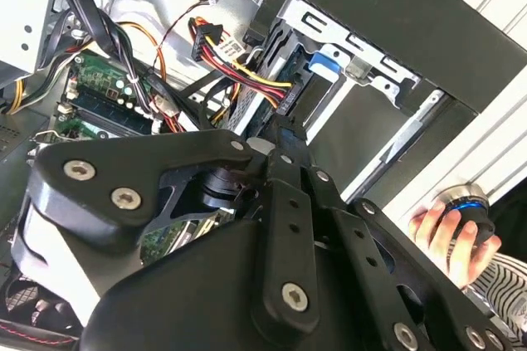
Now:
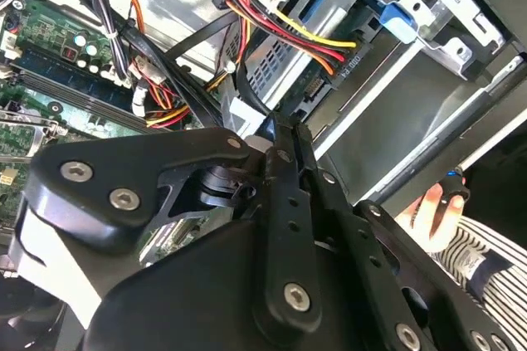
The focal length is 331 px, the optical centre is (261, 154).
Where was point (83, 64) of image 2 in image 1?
[121, 101]
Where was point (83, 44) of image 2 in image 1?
[122, 86]
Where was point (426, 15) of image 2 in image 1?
[345, 59]
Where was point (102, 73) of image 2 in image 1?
[136, 108]
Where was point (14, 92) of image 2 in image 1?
[74, 123]
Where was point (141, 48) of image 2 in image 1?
[158, 89]
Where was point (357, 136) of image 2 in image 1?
[340, 162]
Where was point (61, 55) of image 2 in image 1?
[106, 95]
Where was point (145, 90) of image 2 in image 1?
[160, 121]
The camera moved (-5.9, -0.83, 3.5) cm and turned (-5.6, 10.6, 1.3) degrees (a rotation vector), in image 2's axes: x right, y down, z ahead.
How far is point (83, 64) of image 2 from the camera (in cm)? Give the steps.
Match in image 1: (121, 101)
Lens distortion: small
With the camera's turn undone = (121, 101) rotated by (5.6, -10.6, -1.3) degrees = (36, 64)
Parallax in x = 36 - 83 = -47 px
Pixels from centre = 36 - 261 = -225 px
Depth = (focal length · move right - pixels from centre · move ahead) / parallax = (331 · (-5.9) - (-225) · 3.5) / (-47) = (-1952.9 - (-787.5)) / (-47) = -1165.4 / (-47) = 24.8 cm
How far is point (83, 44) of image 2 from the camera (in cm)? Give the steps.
Match in image 1: (122, 86)
Lens distortion: small
With the camera's turn undone = (122, 86) rotated by (5.6, -10.6, -1.3) degrees = (36, 47)
Parallax in x = 36 - 83 = -47 px
Pixels from centre = 36 - 261 = -225 px
Depth = (focal length · move right - pixels from centre · move ahead) / parallax = (331 · (-5.9) - (-225) · 3.5) / (-47) = (-1952.9 - (-787.5)) / (-47) = -1165.4 / (-47) = 24.8 cm
